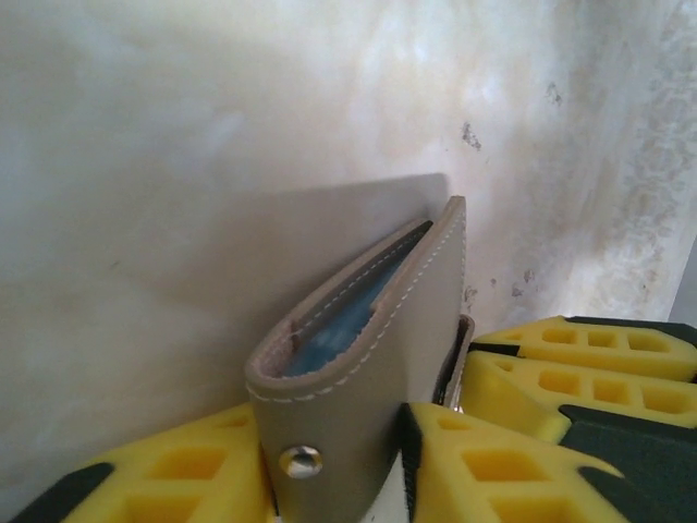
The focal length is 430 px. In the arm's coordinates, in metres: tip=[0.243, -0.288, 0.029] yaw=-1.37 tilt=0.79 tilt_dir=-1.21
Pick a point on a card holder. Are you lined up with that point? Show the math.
Card holder: at (364, 348)
Spot straight below the gripper: (345, 421)
Gap right in the image ≈ -0.010 m, ignoring height (the point only appears right of the landing spot because of the viewpoint)
Gap up in the image ≈ 0.029 m
Image right, in the arm's axes = (cos(yaw), sin(yaw)) = (cos(-1.37), sin(-1.37)) = (0.199, -0.980)
Image up, in the arm's axes = (-sin(yaw), cos(yaw)) = (0.980, 0.199)
Move = gap right × image right + gap up × image up = -0.010 × (0.199, -0.980) + 0.029 × (0.980, 0.199) = (0.026, 0.016) m
Target = tip + move = (0.243, -0.288) + (0.026, 0.016) = (0.269, -0.272) m
Distance to move = √(0.026² + 0.016²) = 0.031 m
Lined up (within 0.02 m)? 0.031 ≥ 0.02, so no
